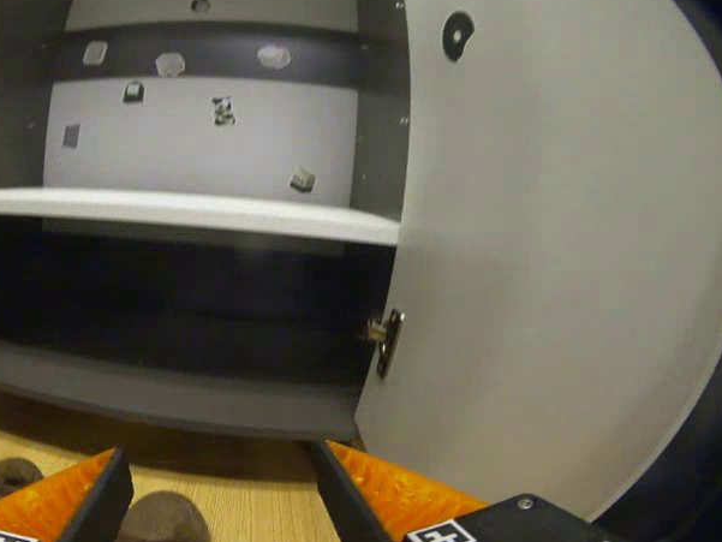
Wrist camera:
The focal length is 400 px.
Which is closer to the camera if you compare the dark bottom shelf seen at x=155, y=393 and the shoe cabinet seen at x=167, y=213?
Comparing how far the dark bottom shelf seen at x=155, y=393 and the shoe cabinet seen at x=167, y=213 are from the camera, the nearer is the shoe cabinet.
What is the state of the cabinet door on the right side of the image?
The cabinet door is open.
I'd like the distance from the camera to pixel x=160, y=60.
In camera coordinates, pixel x=160, y=60 has a depth of 0.445 m.
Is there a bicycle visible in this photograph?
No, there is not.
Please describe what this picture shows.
The picture shows a cabinet with a pale door and a white shelf, standing above a wood-toned surface, with a gripper's orange and black fingers in the foreground.
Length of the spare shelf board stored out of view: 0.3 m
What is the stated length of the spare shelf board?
0.3 m
